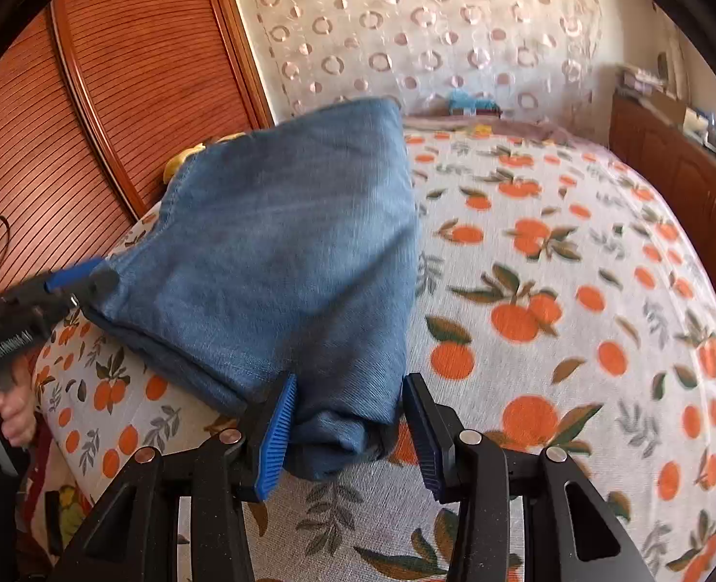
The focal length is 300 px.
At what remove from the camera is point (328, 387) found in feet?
0.349

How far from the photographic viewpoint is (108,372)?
0.584 ft

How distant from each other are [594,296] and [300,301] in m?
0.180

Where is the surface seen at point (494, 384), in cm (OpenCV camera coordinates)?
(6.6, 4.4, 12.7)

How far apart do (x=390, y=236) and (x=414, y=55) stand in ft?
6.577

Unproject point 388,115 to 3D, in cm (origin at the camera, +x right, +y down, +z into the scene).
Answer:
(2.9, -16.3, 24.0)

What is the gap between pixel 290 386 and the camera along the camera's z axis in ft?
0.346

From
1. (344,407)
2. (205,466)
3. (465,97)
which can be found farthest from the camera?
(465,97)

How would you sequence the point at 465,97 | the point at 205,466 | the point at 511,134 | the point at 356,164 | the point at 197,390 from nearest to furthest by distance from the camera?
the point at 205,466 → the point at 197,390 → the point at 356,164 → the point at 511,134 → the point at 465,97

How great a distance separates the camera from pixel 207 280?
0.533 feet

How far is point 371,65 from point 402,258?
2.056 m

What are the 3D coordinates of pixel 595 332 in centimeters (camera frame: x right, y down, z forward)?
(13.8, 2.1, 13.0)

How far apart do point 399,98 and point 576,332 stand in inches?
81.83

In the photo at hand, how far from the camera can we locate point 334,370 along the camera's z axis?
0.112m

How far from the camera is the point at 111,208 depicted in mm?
570

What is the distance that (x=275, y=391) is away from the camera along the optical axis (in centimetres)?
9.9

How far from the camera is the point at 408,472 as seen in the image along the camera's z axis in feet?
0.353

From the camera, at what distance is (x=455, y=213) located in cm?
22.1

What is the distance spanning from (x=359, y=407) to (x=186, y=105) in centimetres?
108.5

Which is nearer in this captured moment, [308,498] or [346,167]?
[308,498]

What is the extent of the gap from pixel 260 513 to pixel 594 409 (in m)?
0.169

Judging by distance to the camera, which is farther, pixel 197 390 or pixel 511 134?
pixel 511 134

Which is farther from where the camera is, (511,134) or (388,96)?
(388,96)
